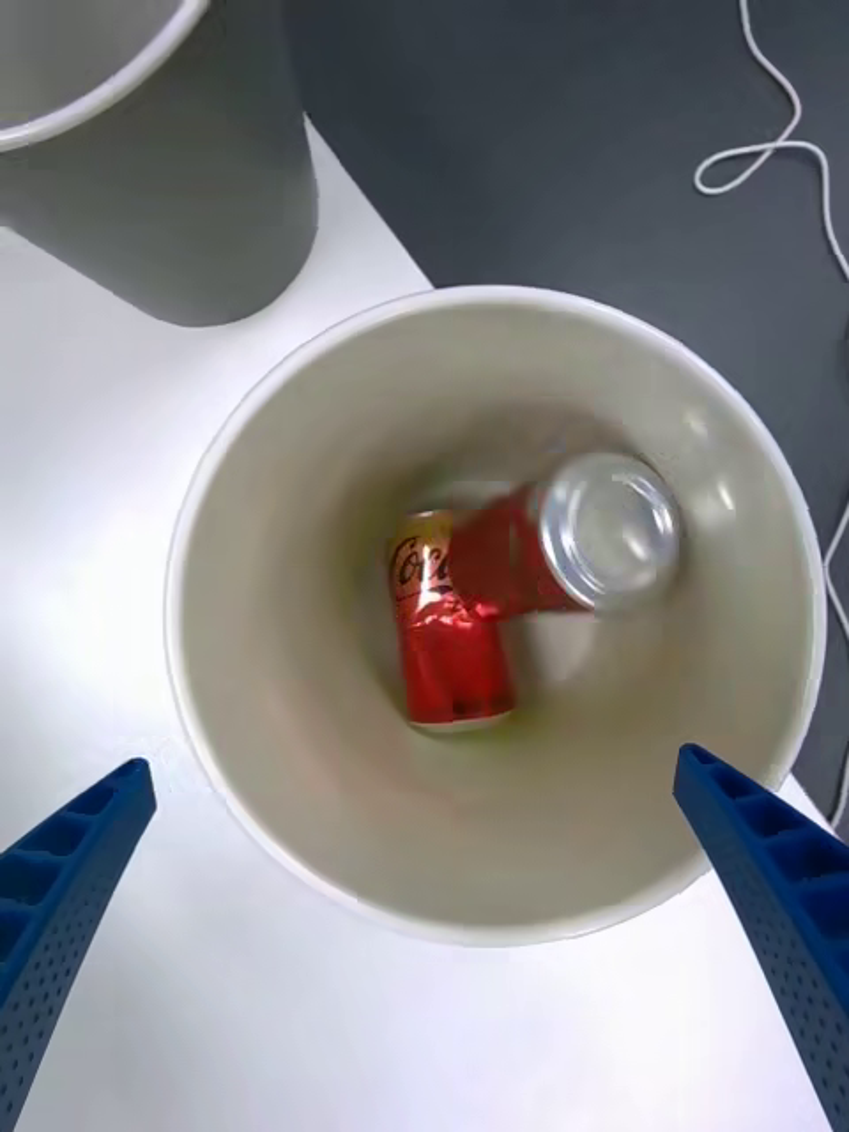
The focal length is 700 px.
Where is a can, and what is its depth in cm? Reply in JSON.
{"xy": [451, 665], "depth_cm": 37.6}
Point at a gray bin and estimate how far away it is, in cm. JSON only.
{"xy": [186, 163], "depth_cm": 30.3}
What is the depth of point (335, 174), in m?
0.475
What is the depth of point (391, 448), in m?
0.339
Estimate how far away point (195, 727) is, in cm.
22.8
